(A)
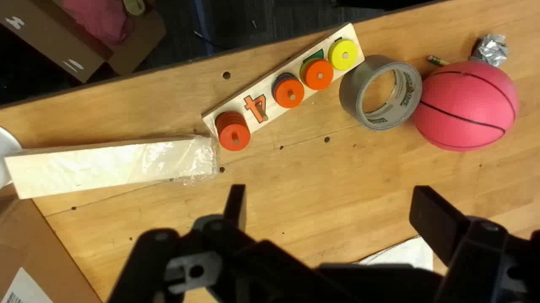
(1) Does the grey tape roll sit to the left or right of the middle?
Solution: right
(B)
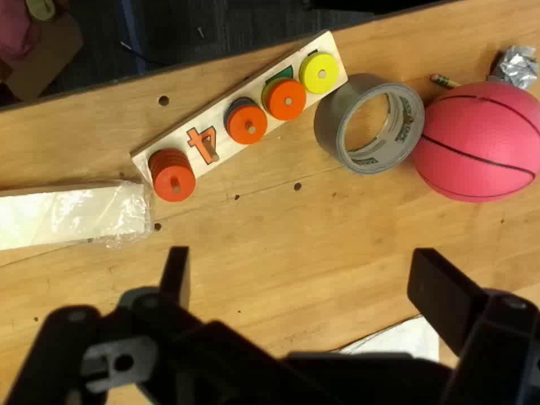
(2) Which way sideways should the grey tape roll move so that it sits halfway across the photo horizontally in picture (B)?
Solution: left
